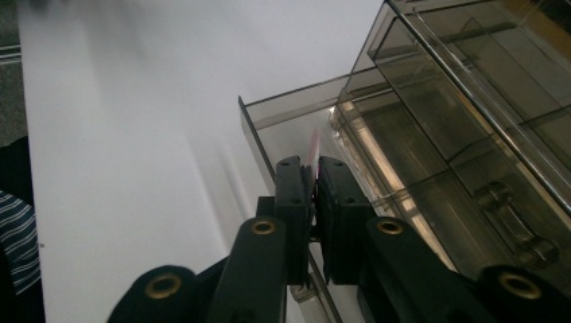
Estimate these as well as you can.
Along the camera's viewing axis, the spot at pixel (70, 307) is 15.2 cm out.
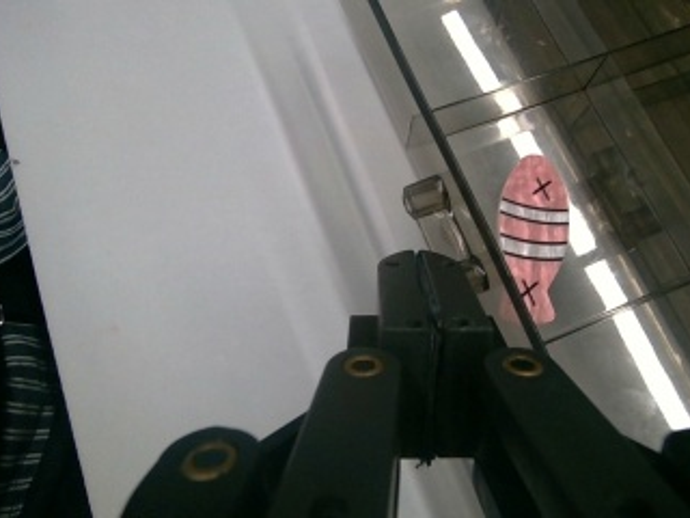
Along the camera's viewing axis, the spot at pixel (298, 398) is 15.3 cm out.
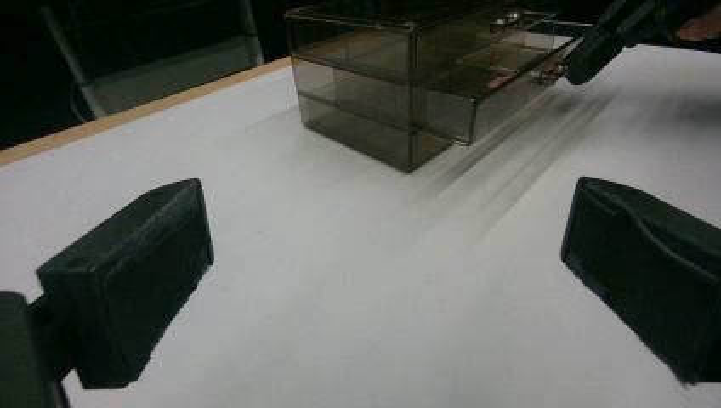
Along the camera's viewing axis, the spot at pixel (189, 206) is 8.2 cm out.
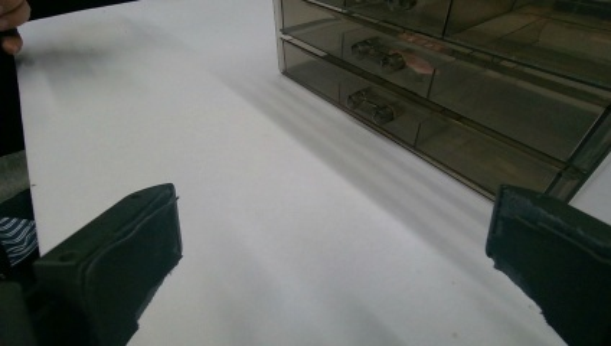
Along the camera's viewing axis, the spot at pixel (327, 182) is 18.3 cm out.
